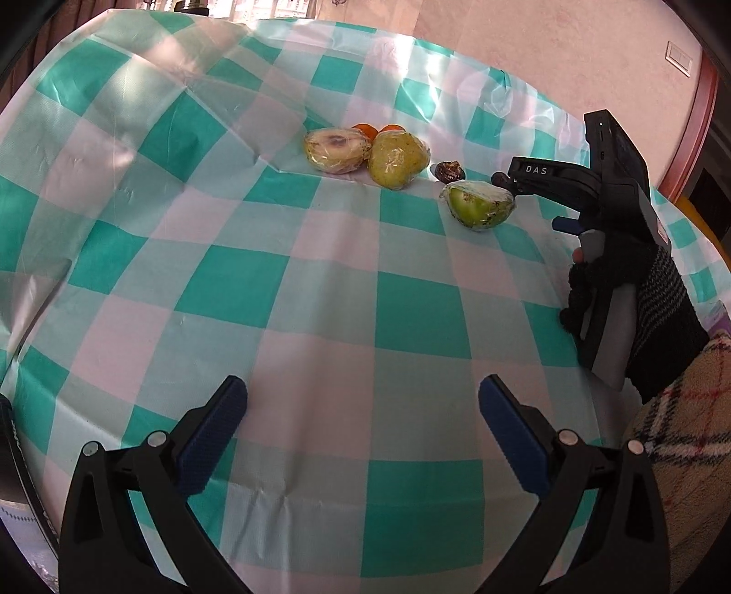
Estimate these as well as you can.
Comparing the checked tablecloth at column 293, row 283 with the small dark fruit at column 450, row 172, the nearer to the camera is the checked tablecloth.
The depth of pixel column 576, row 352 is 16.7 centimetres.
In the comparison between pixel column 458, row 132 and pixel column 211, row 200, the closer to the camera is pixel column 211, row 200.
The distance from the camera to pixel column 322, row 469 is 9.9 centimetres.
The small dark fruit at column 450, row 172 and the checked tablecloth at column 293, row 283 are 22.8 centimetres apart.
